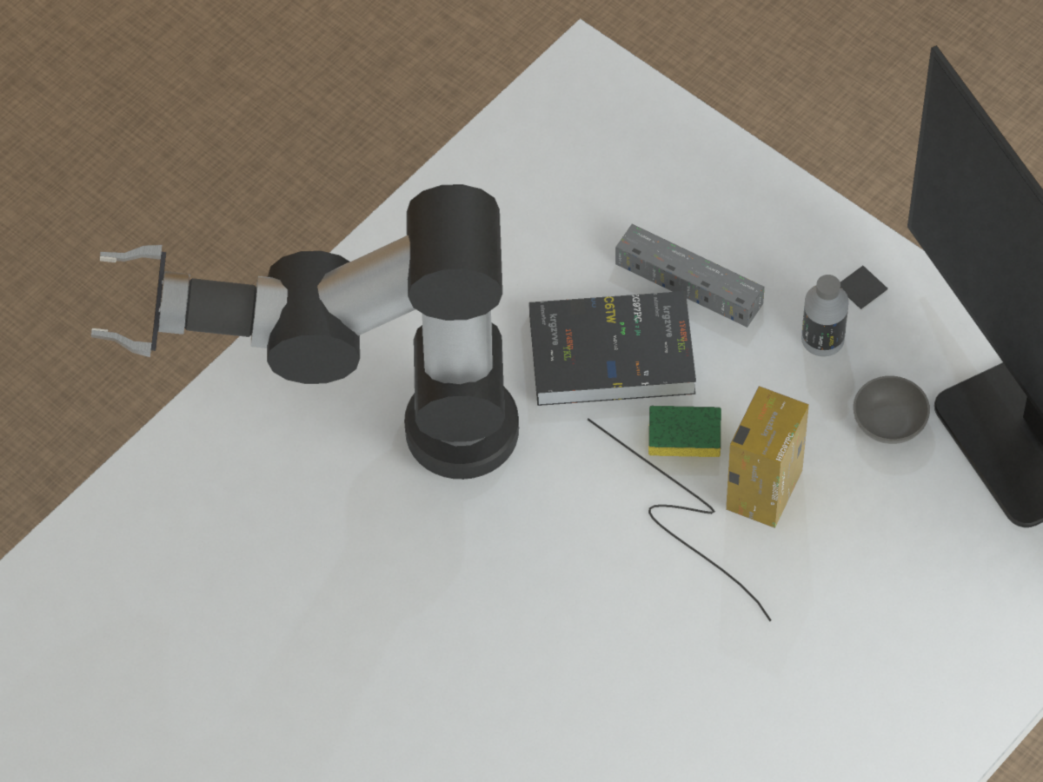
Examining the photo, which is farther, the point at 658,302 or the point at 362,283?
the point at 658,302

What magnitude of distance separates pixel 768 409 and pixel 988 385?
348mm

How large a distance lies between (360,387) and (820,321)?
58.8 centimetres

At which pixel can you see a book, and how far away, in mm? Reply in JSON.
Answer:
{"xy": [612, 348], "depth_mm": 4451}

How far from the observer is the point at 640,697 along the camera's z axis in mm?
4225

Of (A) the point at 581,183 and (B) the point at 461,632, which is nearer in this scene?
(B) the point at 461,632

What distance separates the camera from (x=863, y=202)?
543.7cm

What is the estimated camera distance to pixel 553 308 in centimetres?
448.5

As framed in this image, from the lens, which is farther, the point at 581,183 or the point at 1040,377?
the point at 581,183

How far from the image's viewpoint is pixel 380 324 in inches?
162.20

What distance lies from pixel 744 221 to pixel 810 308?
228 millimetres

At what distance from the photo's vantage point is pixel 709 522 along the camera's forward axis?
4.35 metres

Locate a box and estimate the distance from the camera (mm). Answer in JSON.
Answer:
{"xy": [767, 456], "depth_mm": 4213}

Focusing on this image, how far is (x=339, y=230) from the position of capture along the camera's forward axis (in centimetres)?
542.7

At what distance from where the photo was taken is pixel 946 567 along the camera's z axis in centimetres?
431.1

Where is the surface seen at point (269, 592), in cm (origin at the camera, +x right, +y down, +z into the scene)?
(-31.0, 24.7, 431.0)

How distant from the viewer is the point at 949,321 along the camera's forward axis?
4499mm

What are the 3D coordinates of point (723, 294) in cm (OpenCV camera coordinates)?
(25.8, -12.2, 447.8)

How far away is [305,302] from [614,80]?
779mm
